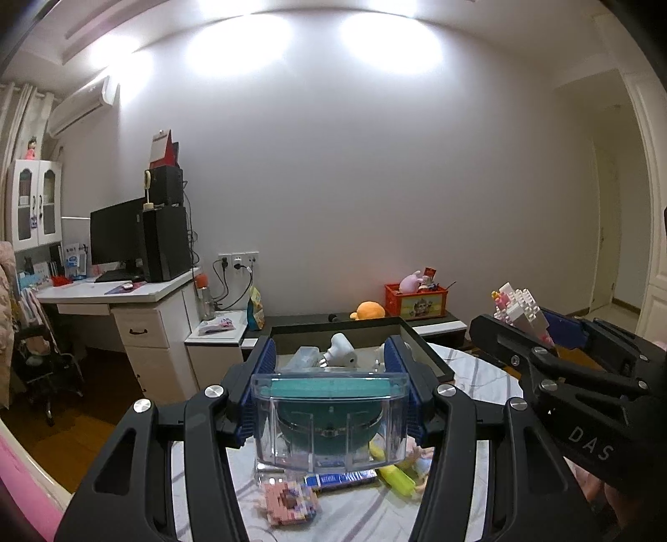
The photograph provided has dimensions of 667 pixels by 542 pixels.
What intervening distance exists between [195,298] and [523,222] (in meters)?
2.314

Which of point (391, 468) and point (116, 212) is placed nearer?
point (391, 468)

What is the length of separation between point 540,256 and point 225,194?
2.404 meters

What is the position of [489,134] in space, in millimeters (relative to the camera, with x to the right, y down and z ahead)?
(1153, -996, 1361)

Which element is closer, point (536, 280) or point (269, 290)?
point (269, 290)

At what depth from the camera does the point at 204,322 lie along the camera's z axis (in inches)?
50.81

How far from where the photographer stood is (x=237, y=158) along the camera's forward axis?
129.8 cm

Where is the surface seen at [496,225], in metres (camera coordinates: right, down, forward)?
(1.199, -0.350, 1.511)

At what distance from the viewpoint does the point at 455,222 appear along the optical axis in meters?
1.485

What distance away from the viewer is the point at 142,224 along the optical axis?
1.004 m

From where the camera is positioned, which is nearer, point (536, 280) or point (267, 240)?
point (267, 240)

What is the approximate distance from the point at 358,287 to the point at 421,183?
2.440 ft

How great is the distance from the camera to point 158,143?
1.019m

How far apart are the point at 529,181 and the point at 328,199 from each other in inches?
63.37

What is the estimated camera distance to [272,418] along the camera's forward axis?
2.95 inches

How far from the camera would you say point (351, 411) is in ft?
0.248

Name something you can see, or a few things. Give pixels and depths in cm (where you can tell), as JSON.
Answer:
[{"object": "table", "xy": [480, 375], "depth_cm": 37.6}, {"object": "dark-rimmed tray", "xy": [421, 342], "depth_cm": 43.5}, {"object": "clear teal-lidded case", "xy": [332, 417]}]

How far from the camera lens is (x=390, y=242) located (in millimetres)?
1480
